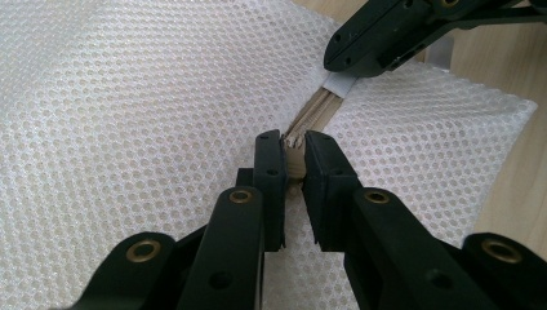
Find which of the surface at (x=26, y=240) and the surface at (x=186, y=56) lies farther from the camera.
Farther: the surface at (x=186, y=56)
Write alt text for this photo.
Two black grippers work at a beige strip on white mesh fabric.
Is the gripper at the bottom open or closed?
It is nearly closed, with only a narrow gap between its jaws.
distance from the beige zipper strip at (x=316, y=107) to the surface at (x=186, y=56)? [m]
Looks like 0.063 m.
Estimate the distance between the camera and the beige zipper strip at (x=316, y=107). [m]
Close to 0.124 m.
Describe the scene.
A black two-jawed gripper reaches in from the bottom toward a beige strip on white mesh fabric. Another black gripper comes in from the top right, near a small white piece at the strip's other end. The fabric lies on a light, wood-look surface.
